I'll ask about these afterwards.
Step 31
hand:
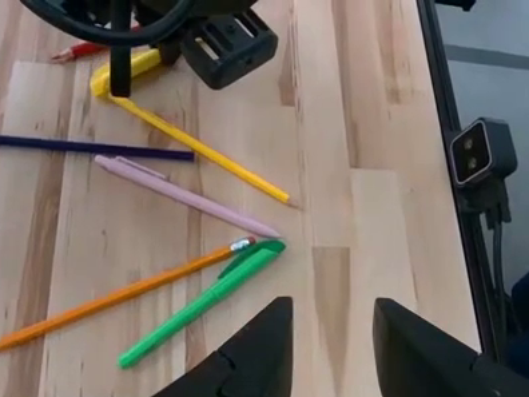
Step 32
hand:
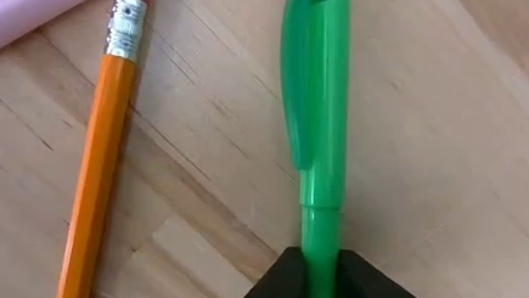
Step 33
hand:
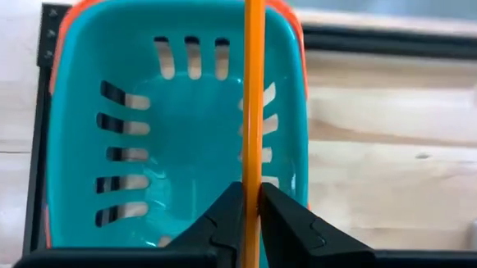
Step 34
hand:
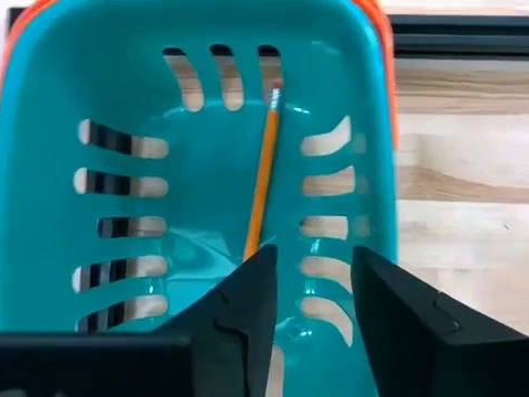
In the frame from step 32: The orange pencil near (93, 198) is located 6.2cm from the end effector's fingertips.
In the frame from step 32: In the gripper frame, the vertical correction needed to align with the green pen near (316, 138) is 3.9cm up.
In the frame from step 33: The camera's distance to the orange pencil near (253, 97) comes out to 9.4cm.
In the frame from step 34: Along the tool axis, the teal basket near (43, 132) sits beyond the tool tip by 6.6cm.
